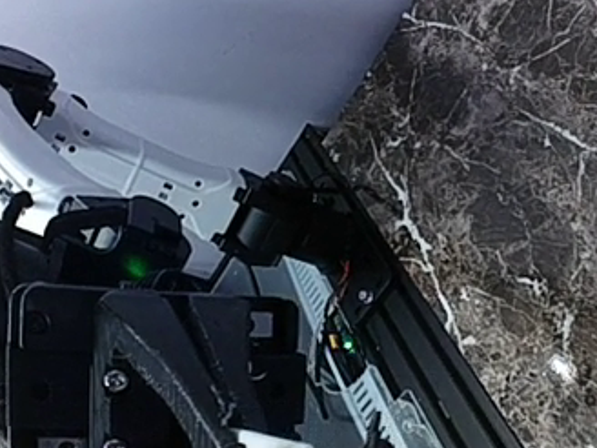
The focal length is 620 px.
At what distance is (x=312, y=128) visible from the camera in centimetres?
81.0

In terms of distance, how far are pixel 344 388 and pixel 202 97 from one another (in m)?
0.386

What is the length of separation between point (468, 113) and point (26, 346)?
47.8cm

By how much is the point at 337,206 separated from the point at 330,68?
0.197 metres

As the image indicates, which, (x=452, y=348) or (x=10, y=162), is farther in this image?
(x=452, y=348)

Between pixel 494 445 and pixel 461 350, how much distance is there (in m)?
0.087

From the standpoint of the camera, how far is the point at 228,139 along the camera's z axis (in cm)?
78.8

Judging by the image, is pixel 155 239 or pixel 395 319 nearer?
pixel 155 239

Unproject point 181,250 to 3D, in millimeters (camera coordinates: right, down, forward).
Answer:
(-63, 15, 332)

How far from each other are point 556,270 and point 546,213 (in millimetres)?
47

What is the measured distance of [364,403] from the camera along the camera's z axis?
56.2 cm

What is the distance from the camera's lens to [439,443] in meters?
0.473

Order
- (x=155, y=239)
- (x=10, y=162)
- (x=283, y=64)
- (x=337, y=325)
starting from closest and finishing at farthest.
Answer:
(x=155, y=239) → (x=10, y=162) → (x=337, y=325) → (x=283, y=64)

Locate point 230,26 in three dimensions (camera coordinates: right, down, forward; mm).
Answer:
(-81, -232, 706)

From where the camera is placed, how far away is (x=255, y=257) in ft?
1.906

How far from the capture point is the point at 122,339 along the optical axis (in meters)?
0.163

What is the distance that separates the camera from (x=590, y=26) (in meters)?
0.462

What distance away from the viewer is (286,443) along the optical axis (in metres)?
0.100

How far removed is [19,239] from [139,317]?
0.151 meters

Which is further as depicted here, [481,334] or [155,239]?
[481,334]

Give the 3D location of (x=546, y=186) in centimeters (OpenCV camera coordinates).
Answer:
(19.6, -2.6, 46.4)

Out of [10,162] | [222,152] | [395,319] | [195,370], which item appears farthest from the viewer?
[222,152]

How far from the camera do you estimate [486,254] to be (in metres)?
0.499
